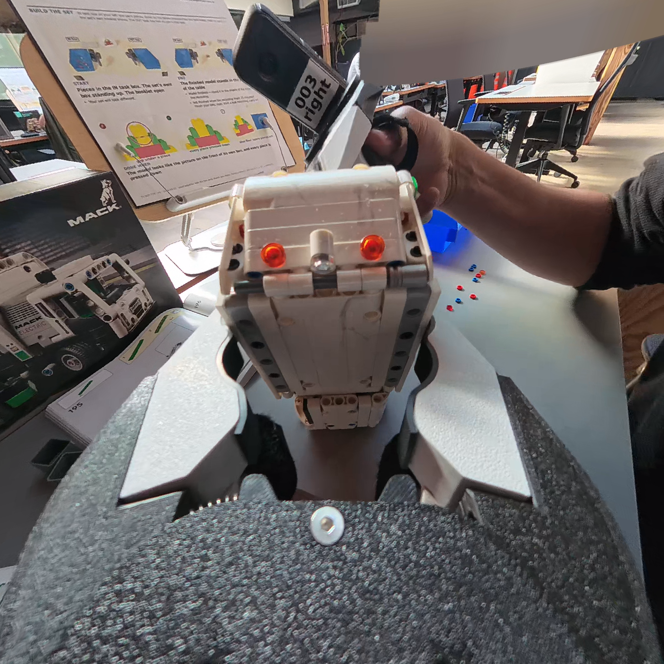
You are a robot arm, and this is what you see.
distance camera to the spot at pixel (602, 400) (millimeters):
274
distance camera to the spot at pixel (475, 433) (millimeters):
71
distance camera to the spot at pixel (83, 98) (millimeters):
353
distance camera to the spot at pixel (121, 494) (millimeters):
58
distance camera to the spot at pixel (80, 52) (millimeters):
351
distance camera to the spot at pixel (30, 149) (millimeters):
2588
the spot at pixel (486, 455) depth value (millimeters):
65
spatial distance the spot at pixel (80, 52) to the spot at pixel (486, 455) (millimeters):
593
